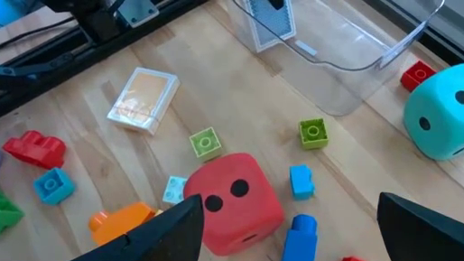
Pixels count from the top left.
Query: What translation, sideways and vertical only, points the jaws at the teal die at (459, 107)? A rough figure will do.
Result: right by 18 cm, up by 0 cm
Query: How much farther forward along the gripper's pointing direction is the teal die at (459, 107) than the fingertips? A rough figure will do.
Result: approximately 20 cm
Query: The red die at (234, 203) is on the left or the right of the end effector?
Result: left
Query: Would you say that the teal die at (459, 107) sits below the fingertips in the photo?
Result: no
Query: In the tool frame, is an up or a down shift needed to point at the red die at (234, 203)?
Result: down
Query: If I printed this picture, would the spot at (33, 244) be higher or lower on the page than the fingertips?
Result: lower
